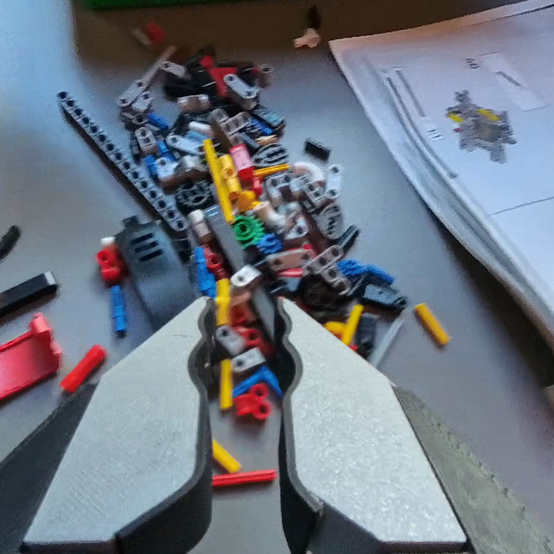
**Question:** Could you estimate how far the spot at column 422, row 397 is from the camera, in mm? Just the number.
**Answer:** 200

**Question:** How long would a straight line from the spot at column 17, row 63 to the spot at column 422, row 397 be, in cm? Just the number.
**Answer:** 30.9

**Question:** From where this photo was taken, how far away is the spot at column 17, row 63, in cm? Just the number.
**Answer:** 27.6

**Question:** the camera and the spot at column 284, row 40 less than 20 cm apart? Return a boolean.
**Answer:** False

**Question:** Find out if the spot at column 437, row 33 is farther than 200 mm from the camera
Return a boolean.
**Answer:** True

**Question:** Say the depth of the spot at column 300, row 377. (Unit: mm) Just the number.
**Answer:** 96

